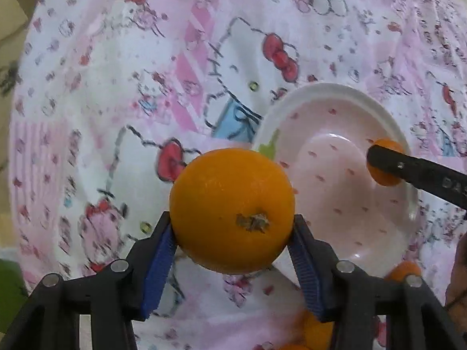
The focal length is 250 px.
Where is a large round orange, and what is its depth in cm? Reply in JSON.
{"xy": [233, 198], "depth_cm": 9.0}
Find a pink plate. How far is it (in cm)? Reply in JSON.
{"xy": [320, 132], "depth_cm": 23.0}
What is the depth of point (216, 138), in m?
0.199
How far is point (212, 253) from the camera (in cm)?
9.2
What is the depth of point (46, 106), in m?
0.184
